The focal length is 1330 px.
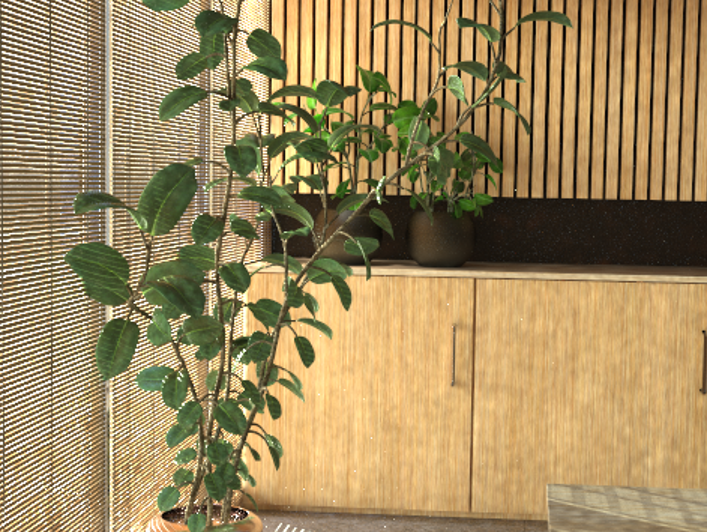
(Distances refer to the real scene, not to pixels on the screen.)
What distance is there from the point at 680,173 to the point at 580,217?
0.61 meters

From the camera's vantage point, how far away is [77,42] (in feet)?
14.0

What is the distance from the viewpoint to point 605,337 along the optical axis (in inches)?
260

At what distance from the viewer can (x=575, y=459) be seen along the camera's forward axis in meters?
6.68

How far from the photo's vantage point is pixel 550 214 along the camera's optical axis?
741cm

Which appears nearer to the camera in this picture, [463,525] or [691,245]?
[463,525]

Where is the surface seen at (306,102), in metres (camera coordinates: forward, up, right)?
(7.14, 0.87, -0.24)

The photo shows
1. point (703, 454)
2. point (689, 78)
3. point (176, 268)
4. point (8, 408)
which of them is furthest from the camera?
point (689, 78)

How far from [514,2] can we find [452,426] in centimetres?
230

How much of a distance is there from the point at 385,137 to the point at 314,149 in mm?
1891

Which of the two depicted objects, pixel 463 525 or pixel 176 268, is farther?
pixel 463 525

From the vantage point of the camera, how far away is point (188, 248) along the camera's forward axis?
559 cm

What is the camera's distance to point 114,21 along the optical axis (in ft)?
15.2

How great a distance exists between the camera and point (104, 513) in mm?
4630

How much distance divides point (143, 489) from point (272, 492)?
184cm

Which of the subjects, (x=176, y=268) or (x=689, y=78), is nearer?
(x=176, y=268)

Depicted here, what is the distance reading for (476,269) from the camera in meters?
6.78

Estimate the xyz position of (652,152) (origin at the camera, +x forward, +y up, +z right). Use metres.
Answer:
(7.12, 0.61, 1.61)

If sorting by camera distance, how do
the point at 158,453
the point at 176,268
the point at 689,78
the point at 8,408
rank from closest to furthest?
the point at 8,408 → the point at 176,268 → the point at 158,453 → the point at 689,78

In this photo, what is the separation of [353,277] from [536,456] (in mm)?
1299

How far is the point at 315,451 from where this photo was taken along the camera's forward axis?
269 inches

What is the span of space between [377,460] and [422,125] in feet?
8.17

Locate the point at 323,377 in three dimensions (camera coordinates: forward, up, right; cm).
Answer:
(681, -57, -15)
